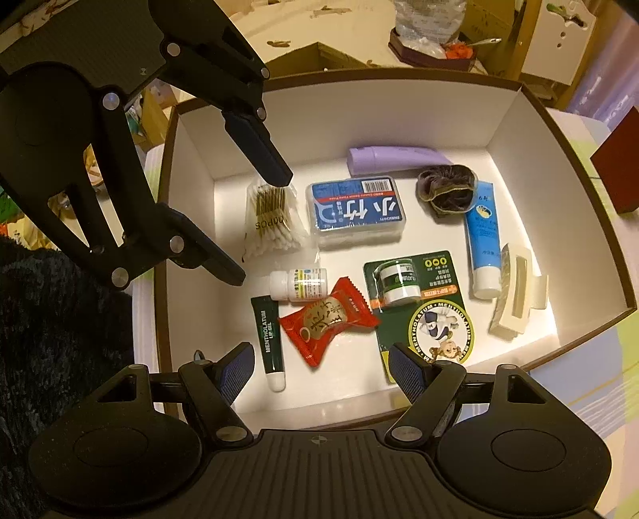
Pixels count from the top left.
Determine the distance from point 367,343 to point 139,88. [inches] 9.4 in
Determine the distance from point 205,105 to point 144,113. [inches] 19.6 in
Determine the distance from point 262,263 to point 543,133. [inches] 12.1 in
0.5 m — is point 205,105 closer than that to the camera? yes
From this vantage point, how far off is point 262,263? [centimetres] 26.8 cm
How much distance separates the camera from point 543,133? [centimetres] 20.5 cm
